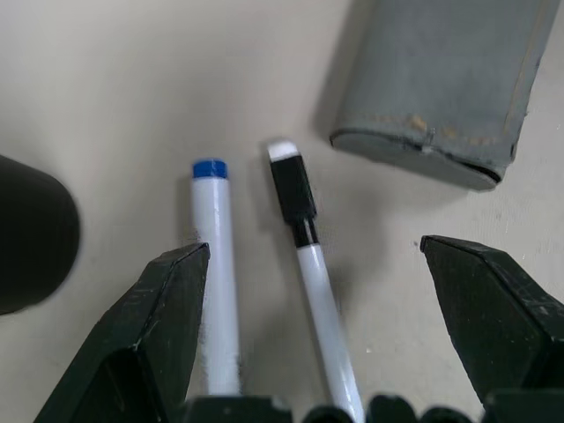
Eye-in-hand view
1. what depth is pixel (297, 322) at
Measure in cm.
It's about 13 centimetres away.
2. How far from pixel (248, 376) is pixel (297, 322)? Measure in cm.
I get 3 centimetres.
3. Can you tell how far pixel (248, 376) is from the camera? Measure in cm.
Roughly 13 centimetres from the viewpoint.
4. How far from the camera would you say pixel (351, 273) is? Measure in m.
Estimated at 0.13 metres.
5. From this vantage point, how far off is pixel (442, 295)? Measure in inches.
4 inches, roughly.
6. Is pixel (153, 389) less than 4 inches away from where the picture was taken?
Yes.
